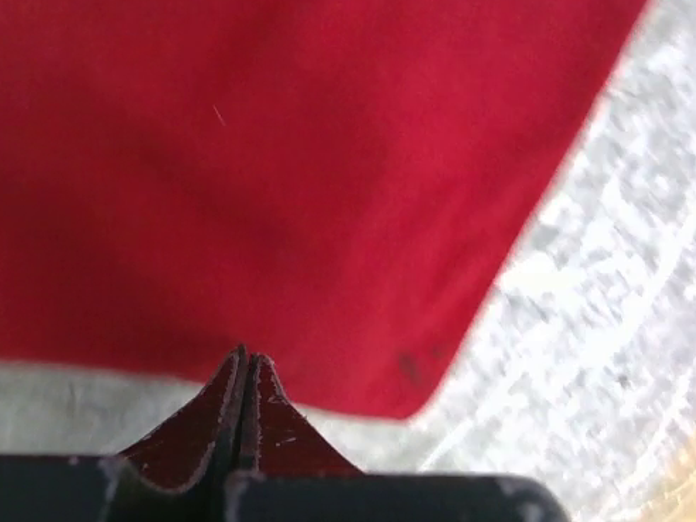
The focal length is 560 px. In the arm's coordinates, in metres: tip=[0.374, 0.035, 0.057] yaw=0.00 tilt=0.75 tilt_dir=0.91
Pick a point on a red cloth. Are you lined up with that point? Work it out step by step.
Red cloth: at (122, 161)
Spot straight below the gripper: (200, 324)
Gap right in the picture ≈ -0.022 m
Gap up in the picture ≈ 0.052 m
Picture right, in the arm's axes = (cos(yaw), sin(yaw)) = (cos(0.00), sin(0.00)) = (1.000, 0.000)
Picture up, in the arm's axes = (-sin(yaw), cos(yaw)) = (0.000, 1.000)
Move = gap right × picture right + gap up × picture up = -0.022 × (1.000, 0.000) + 0.052 × (0.000, 1.000) = (-0.022, 0.052) m
New position = tip + move = (0.374, 0.035) + (-0.022, 0.052) = (0.352, 0.087) m
Length of the move = √((-0.022)² + 0.052²) = 0.056 m
Lined up (within 0.02 m)? 0.056 ≥ 0.02, so no
